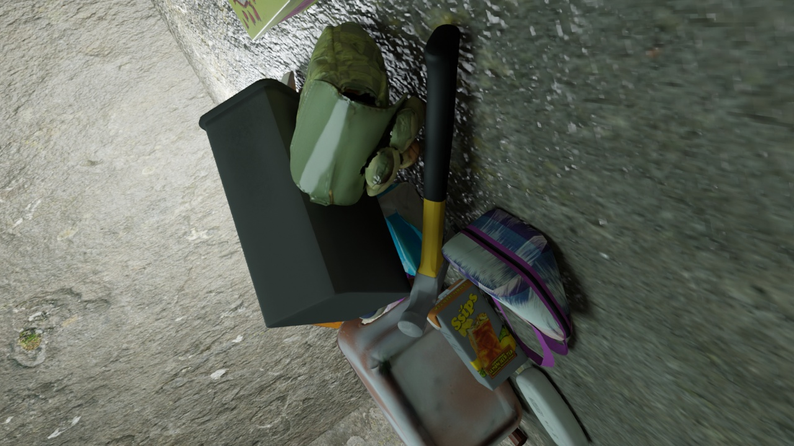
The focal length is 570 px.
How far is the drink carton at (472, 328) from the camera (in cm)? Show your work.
Opposite edges: (443, 292), (511, 374)
True size parallel to the image plane ~ 13.4 cm
Apparent size = sqrt((511 - 443)**2 + (374 - 292)**2) = 107 px
Distance from the camera = focal length * true size / apparent size = 570 * 13.4 / 107 = 71.4 cm
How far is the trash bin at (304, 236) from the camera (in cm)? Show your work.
Opposite edges: (257, 80), (347, 321)
True size parallel to the image plane ~ 27.2 cm
Apparent size = sqrt((347 - 257)**2 + (321 - 80)**2) = 257 px
Distance from the camera = focal length * true size / apparent size = 570 * 27.2 / 257 = 60.3 cm
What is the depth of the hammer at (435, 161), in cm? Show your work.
Opposite edges: (447, 25), (415, 336)
True size parallel to the image plane ~ 28.5 cm
Apparent size = sqrt((447 - 415)**2 + (336 - 25)**2) = 313 px
Distance from the camera = focal length * true size / apparent size = 570 * 28.5 / 313 = 51.9 cm
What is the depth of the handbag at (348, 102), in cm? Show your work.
Opposite edges: (348, 21), (348, 205)
True size parallel to the image plane ~ 16.6 cm
Apparent size = 205 - 21 = 184 px
Distance from the camera = focal length * true size / apparent size = 570 * 16.6 / 184 = 51.4 cm
